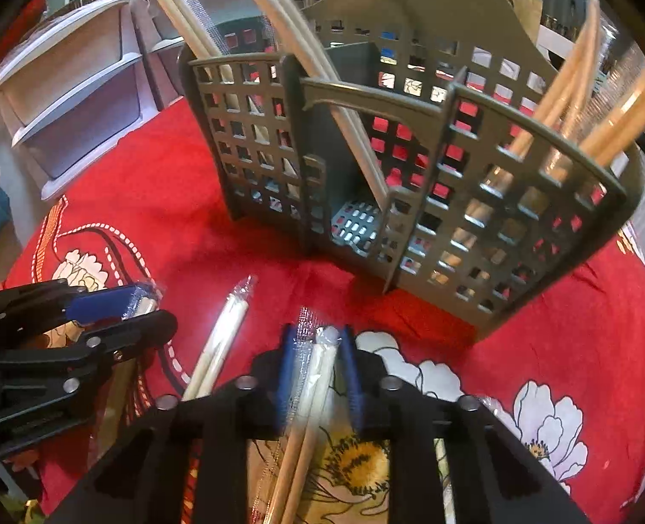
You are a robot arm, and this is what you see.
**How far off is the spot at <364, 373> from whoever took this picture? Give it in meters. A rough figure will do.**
0.08 meters

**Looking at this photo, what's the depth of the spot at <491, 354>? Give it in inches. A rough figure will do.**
4 inches

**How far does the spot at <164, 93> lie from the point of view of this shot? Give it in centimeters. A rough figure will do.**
43 centimeters

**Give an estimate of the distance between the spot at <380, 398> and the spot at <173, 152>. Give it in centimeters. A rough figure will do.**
26 centimeters

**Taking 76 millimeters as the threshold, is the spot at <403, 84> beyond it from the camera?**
yep

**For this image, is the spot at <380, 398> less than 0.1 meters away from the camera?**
yep

